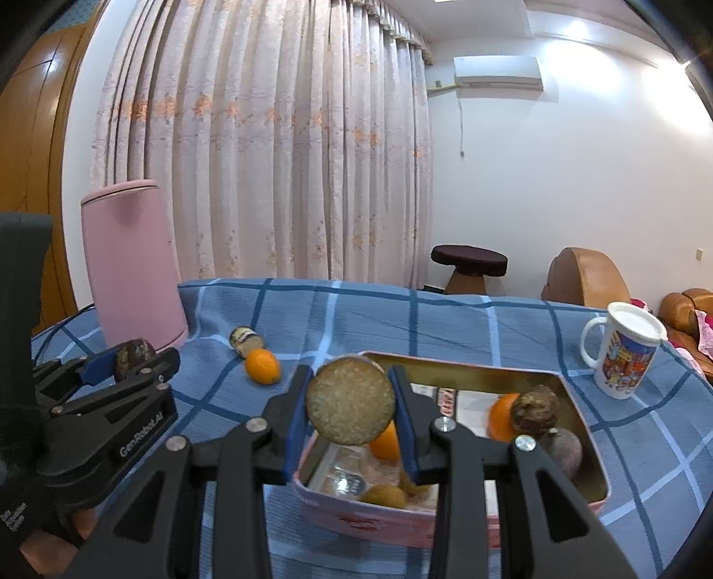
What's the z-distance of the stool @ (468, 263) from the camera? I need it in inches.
The stool @ (468, 263) has a depth from the camera of 72.1 inches.
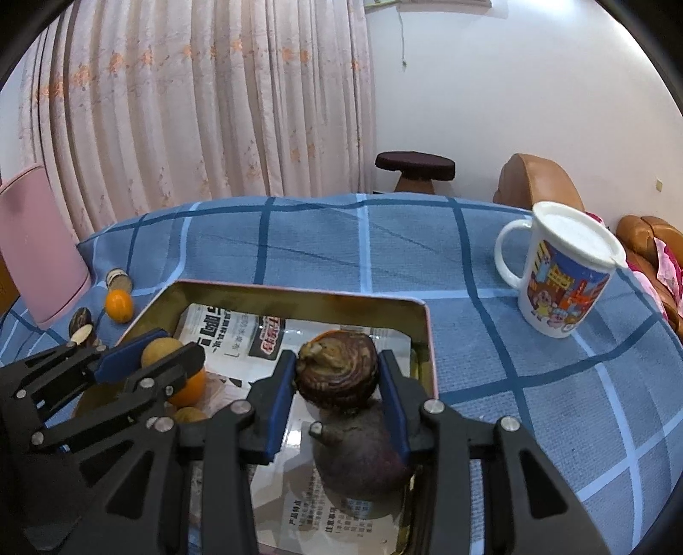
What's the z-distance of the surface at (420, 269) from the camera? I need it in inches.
The surface at (420, 269) has a depth from the camera of 9.5 inches.
